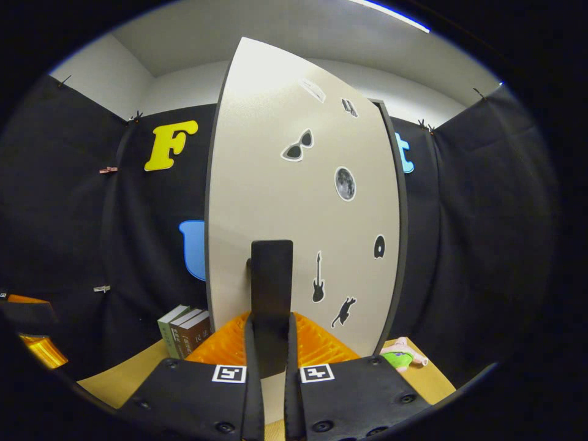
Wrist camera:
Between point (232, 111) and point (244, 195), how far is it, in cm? 9cm
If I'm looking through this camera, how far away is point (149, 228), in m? 0.71m
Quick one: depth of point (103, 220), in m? 0.63m
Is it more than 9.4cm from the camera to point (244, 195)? yes
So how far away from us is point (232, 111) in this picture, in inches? 6in
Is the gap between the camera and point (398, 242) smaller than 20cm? no
